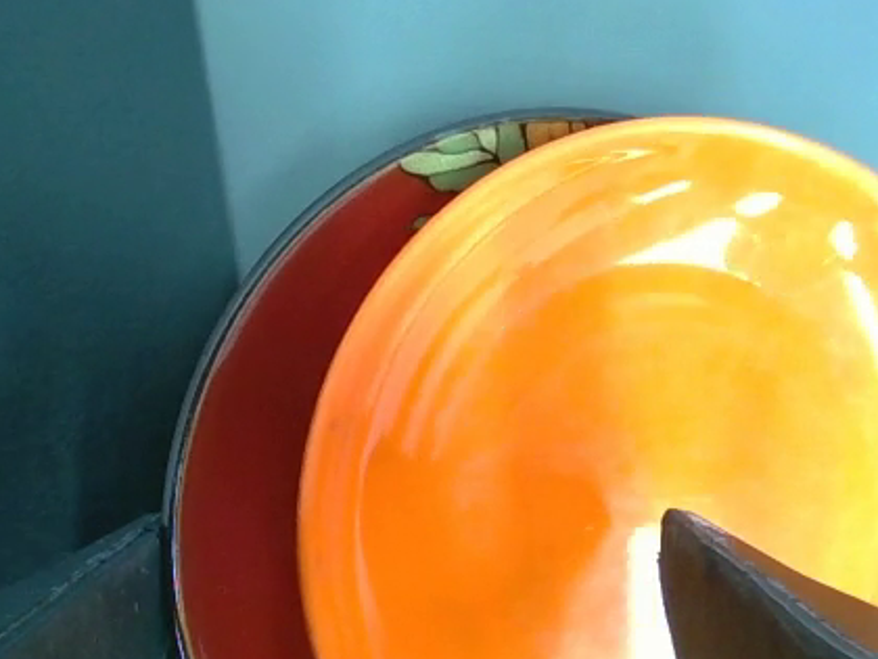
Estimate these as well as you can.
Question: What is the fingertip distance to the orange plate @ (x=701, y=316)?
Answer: 69 mm

